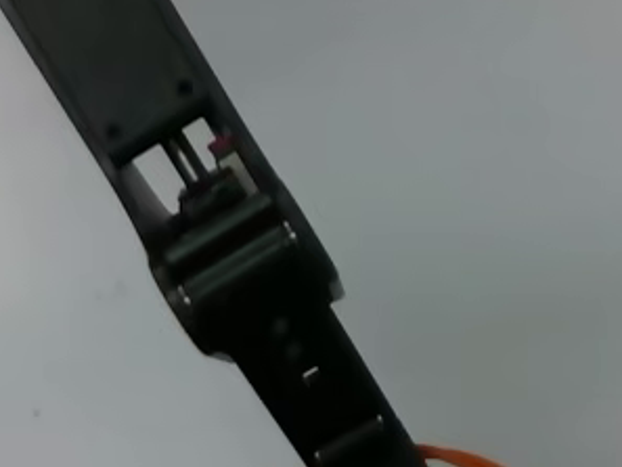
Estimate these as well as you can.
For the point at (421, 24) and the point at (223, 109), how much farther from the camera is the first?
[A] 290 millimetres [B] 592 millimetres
A

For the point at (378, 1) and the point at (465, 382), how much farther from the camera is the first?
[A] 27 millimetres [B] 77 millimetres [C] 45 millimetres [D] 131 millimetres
B

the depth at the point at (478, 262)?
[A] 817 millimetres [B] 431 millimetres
B

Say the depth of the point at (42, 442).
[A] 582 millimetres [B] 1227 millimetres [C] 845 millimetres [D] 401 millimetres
D

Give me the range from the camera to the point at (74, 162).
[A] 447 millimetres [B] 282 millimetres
A

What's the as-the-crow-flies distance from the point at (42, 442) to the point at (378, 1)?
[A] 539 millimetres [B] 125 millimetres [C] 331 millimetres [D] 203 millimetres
D

